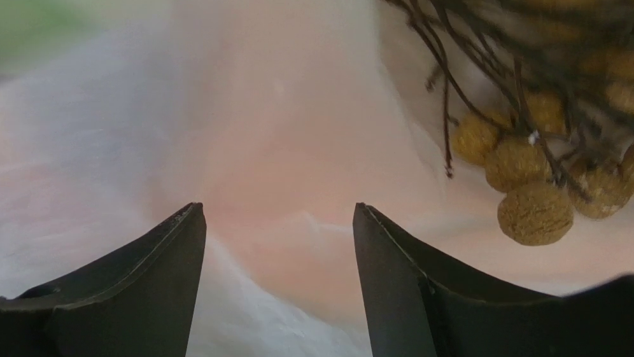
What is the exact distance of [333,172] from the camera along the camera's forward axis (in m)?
0.23

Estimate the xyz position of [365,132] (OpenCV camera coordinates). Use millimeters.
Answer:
(24, -24, 213)

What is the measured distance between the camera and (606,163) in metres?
0.18

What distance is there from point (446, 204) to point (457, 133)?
44mm

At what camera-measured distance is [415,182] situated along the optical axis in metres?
0.22

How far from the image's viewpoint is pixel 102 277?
0.09m

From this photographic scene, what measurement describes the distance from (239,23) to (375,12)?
6.7 cm

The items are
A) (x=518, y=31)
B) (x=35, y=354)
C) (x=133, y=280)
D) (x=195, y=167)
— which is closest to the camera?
(x=35, y=354)

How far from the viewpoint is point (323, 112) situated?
0.21m

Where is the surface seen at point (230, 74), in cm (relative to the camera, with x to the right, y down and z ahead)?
(-4.6, -5.5, 21.1)

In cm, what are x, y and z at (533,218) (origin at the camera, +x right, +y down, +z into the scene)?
(8.4, 1.6, 16.9)

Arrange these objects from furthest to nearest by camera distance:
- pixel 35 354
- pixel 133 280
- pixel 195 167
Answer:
pixel 195 167, pixel 133 280, pixel 35 354

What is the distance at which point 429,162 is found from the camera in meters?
0.21

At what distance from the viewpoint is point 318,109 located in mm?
213

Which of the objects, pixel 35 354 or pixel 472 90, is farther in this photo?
pixel 472 90

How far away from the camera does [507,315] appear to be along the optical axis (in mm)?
56

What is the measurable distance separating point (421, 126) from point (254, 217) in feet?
0.36

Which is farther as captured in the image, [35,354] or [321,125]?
[321,125]

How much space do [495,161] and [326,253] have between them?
0.12 m

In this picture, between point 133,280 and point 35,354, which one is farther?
point 133,280

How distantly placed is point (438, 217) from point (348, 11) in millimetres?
116

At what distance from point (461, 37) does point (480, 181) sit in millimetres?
71

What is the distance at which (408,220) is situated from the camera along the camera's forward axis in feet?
0.76
